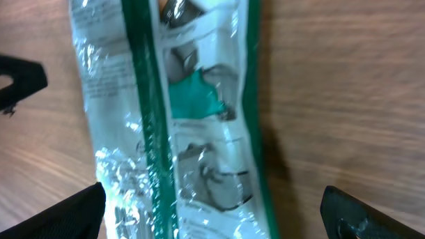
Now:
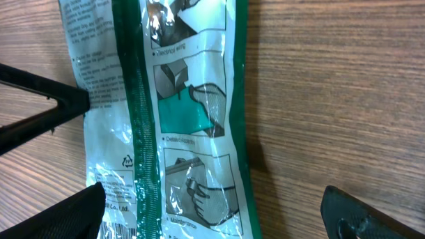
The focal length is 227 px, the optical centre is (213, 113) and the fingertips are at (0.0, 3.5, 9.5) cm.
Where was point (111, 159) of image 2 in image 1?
[123, 146]
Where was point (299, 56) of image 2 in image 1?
[321, 29]
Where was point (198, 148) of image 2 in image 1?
[210, 133]
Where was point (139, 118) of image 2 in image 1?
[149, 104]
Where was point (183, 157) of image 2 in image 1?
[195, 143]
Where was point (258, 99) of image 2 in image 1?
[274, 80]
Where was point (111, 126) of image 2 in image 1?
[119, 114]
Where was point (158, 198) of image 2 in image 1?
[172, 184]
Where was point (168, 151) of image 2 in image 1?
[180, 137]
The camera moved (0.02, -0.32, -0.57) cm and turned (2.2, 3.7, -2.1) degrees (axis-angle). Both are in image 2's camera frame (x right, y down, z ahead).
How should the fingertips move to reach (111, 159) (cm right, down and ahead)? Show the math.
Match in image 1: (123, 146)
Lens distortion: small
Corrected for the turn = (123, 146) rotated by (-2.2, -3.7, 2.1) degrees = (104, 152)
Disparity in x = 104 − 111 = -7 px, too small to triangulate
Depth by eye ≈ 15.0 cm
Right of the camera = (x − centre x) × depth ÷ focal length = (111 − 213) × 15.0 ÷ 227 = -6.7 cm
Down from the camera = (y − centre y) × depth ÷ focal length = (159 − 113) × 15.0 ÷ 227 = 3.0 cm
Offset = (right, down, depth) − fingertips = (-6.7, 3.0, 15.0) − (0.0, 3.5, 9.5) = (-6.7, -0.5, 5.5) cm
Would closing now pinch that exact spot? no
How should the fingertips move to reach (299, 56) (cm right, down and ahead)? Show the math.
Match in image 1: (321, 29)
Lens distortion: small
Corrected for the turn = (321, 29) rotated by (-2.2, -3.7, 2.1) degrees = (305, 45)
Disparity in y = 45 − 56 = -11 px
Pixels from centre = 45 − 113 = -68 px
Depth = (focal length × move down − pixels from centre × move ahead) ÷ disparity = (227 × (-0.32) − (-68) × (-0.57)) ÷ (-11) = (-72.64 − 38.76) ÷ (-11) = -111.4 ÷ (-11) = 10.1 cm
Right of the camera = (x − centre x) × depth ÷ focal length = (299 − 213) × 10.1 ÷ 227 = 3.8 cm
Down from the camera = (y − centre y) × depth ÷ focal length = (56 − 113) × 10.1 ÷ 227 = -2.5 cm
Offset = (right, down, depth) − fingertips = (3.8, -2.5, 10.1) − (0.0, 3.5, 9.5) = (3.8, -6.0, 0.6) cm
Would closing now pinch that exact spot? no
